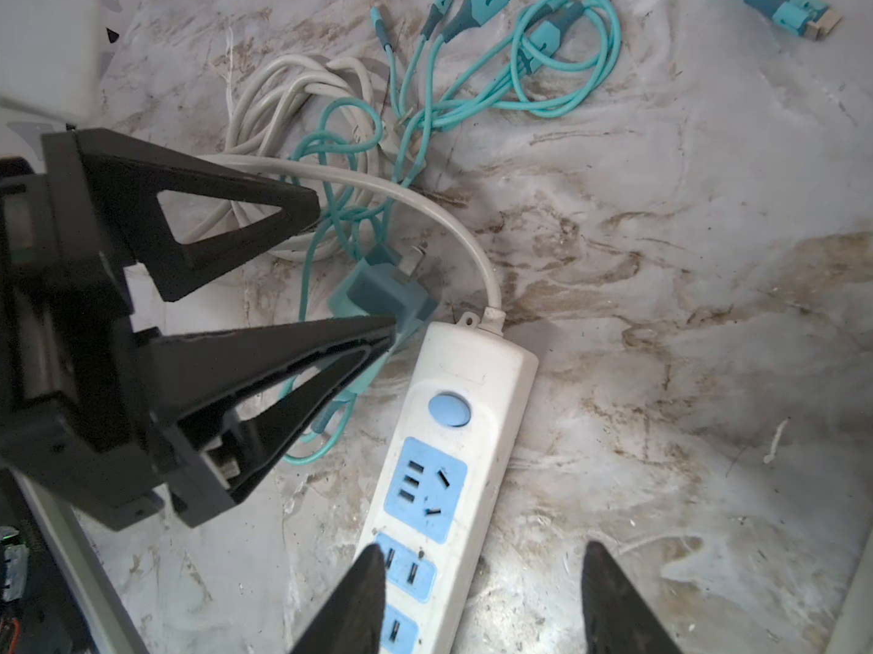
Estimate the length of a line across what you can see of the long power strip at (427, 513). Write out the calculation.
True size ≈ 5.3 cm
Opposite edges: (374, 497), (486, 531)
Size in the image = √((486 - 374)² + (531 - 497)²) = 117 px
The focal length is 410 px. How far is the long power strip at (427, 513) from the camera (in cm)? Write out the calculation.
Distance from the camera = focal length · true size / size in the image = 410 · 5.3 / 117 = 18.6 cm
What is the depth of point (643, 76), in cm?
20.8
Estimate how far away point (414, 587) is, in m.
0.177
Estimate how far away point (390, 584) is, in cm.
18.2
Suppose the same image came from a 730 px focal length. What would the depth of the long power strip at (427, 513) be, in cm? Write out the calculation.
Distance from the camera = focal length · true size / size in the image = 730 · 5.3 / 117 = 33.1 cm
